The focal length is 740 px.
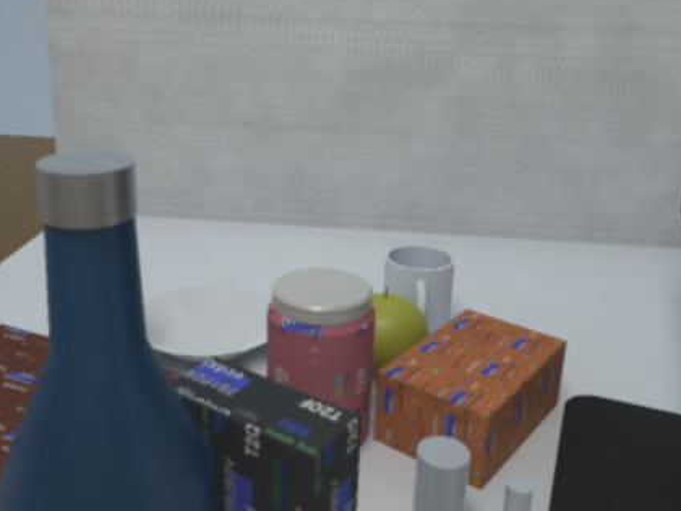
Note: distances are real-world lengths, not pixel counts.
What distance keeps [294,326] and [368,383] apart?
0.082 metres

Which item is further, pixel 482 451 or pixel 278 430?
pixel 482 451

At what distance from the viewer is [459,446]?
1.622ft

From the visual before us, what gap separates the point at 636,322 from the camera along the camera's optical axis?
2.727ft

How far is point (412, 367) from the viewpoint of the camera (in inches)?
23.24

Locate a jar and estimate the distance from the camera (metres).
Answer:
(323, 338), 0.532 metres

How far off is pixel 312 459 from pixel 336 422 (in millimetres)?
24

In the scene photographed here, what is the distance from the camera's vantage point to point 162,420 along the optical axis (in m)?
0.248

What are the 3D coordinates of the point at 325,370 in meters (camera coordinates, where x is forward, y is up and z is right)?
(0.542, -0.083, -0.012)

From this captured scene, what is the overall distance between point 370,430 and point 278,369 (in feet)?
0.365

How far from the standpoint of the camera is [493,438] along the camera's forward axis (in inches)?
21.64

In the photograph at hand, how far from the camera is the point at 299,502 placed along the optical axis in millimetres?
300

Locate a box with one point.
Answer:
(471, 390)

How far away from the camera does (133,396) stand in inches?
9.46

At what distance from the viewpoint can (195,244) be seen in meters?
0.996

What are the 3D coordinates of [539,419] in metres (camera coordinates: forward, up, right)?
(0.632, -0.136, 0.165)

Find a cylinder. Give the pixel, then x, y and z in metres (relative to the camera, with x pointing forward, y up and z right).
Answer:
(440, 489), at (0.479, -0.147, 0.063)

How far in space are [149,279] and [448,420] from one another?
0.457 metres

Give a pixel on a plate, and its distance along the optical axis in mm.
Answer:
[206,322], 776 mm
